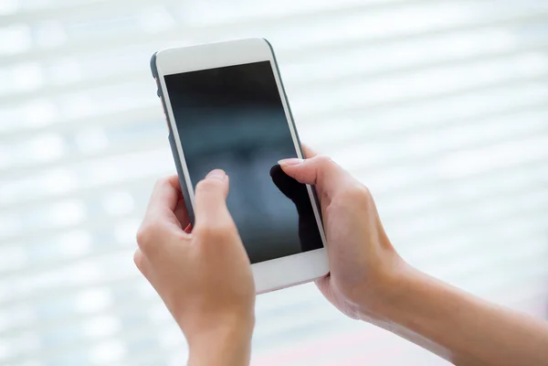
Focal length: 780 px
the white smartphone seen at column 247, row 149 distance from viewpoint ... 42.4 cm
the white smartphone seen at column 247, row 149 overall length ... 14.0 cm
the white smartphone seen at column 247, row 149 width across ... 6.9 cm
